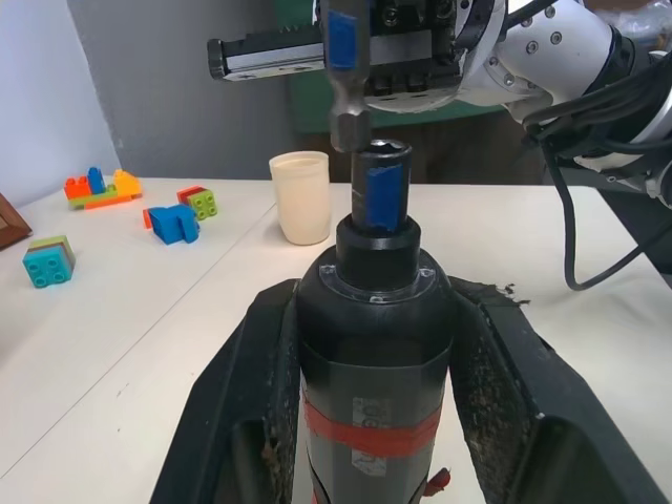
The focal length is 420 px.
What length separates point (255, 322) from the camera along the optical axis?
7.3cm

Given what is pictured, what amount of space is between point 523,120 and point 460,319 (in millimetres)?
201

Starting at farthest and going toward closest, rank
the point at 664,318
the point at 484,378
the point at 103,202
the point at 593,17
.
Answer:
the point at 103,202, the point at 664,318, the point at 593,17, the point at 484,378

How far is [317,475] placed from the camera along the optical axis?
4.02 inches

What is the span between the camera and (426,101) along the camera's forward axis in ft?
0.61

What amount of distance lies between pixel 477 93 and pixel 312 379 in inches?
8.15

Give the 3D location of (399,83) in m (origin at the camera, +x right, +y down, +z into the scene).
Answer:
(0.026, -0.068, 0.163)

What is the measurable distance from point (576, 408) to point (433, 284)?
0.03 metres

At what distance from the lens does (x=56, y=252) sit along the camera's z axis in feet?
1.60

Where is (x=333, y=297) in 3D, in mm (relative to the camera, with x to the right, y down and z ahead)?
(0, 8, 77)

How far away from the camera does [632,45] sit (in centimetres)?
22.0

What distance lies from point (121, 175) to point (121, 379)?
20.20 inches

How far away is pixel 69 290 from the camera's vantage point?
1.560ft

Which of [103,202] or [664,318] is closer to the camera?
[664,318]

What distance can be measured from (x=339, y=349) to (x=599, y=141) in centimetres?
22.7

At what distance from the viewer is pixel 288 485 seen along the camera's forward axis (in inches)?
2.68

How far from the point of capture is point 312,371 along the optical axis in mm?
84

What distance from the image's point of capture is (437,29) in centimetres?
14.1

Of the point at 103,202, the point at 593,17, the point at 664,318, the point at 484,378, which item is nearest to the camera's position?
the point at 484,378

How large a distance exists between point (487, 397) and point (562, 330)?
0.30 m

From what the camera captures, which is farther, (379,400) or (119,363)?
(119,363)

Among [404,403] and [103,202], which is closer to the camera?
[404,403]

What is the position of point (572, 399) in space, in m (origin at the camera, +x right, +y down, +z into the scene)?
(0.034, 0.021, 0.059)
